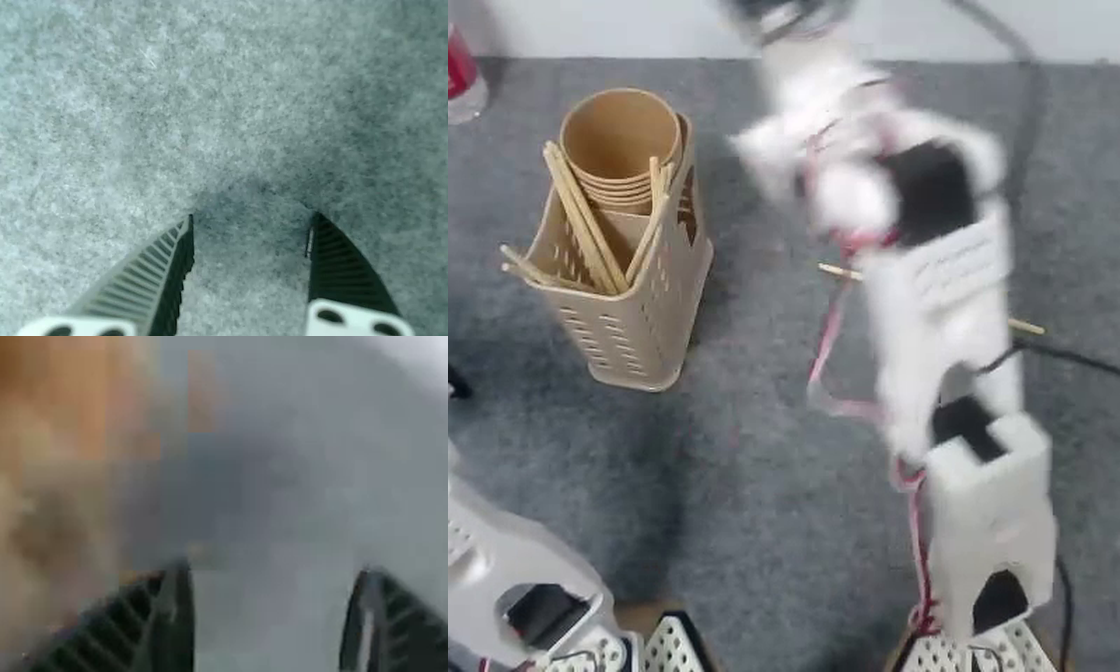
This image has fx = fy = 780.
Question: The spot at (171,633) is it farther from camera than the spot at (385,473)?
Answer: no

Question: Work out how far the spot at (209,412) is from the camera's viewpoint.
Answer: 15.5 inches

Question: how far the spot at (265,538) from the spot at (385,473)
Answer: 2.9 inches

Question: Tell me if the spot at (240,448) is nearer to the camera than 28 inches.
Answer: yes

Question: In three-dimensional space, how far apart are the spot at (421,526) and the spot at (259,425)?
Answer: 3.7 inches

Question: Q: distance between the spot at (240,448) and the spot at (171,633)?
Answer: 10.7 inches

Question: How far off is the spot at (421,526) from whoever took this picture?
Answer: 15.3 inches

